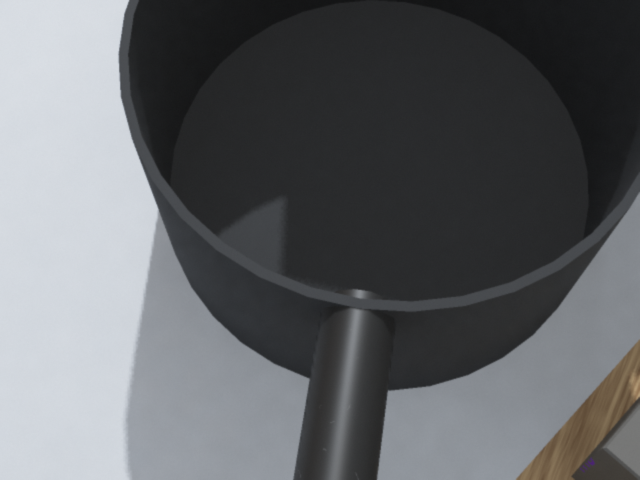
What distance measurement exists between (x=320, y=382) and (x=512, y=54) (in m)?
0.200

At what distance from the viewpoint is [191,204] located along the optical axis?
43.0cm

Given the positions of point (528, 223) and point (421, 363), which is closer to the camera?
point (421, 363)

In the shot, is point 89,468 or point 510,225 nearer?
point 89,468

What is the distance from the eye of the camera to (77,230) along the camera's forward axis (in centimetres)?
43.0

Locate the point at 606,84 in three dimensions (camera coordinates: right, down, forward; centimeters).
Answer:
(10.2, -5.5, 40.5)

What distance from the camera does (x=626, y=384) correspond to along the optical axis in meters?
0.409

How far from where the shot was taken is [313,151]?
43.8cm

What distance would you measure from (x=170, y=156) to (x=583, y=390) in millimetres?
174

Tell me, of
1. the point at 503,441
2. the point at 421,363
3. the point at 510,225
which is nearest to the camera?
the point at 421,363

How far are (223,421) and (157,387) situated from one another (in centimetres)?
2.7

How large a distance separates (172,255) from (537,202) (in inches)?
5.46

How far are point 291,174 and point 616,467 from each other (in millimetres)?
161

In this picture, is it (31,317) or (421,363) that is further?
(31,317)

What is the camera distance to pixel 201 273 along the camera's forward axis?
370 millimetres

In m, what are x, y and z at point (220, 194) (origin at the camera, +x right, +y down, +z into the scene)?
(-0.038, -0.017, 0.431)

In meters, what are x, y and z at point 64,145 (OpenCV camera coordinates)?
(-0.099, -0.037, 0.443)

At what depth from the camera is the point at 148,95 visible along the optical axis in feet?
1.258

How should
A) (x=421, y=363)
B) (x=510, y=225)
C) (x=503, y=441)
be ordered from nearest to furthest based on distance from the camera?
(x=421, y=363) → (x=503, y=441) → (x=510, y=225)

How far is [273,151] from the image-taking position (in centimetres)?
43.8

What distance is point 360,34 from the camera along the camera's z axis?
45.8 centimetres

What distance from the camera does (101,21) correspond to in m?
0.465

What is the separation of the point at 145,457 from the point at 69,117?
13.9 cm
